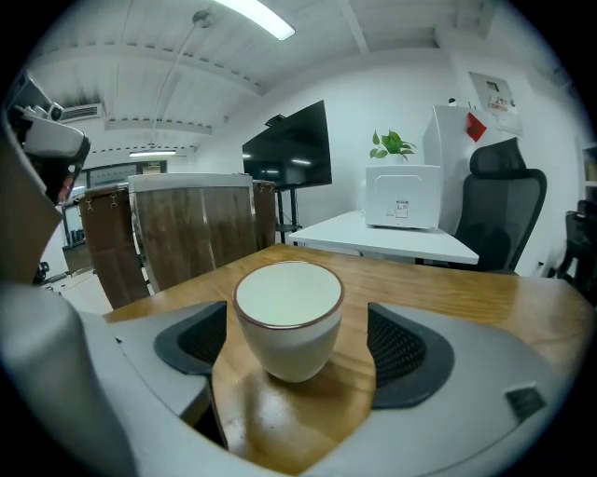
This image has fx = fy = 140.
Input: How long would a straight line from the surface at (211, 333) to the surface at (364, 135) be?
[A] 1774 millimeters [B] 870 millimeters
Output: [A]
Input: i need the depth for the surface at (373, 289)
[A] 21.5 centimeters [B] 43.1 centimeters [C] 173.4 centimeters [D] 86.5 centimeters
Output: [A]
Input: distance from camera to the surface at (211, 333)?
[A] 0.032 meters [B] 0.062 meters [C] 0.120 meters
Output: [B]
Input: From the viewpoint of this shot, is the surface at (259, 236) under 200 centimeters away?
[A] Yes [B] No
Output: [A]
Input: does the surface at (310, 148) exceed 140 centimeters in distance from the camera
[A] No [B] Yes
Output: [A]
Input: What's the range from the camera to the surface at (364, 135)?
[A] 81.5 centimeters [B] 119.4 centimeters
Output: [B]
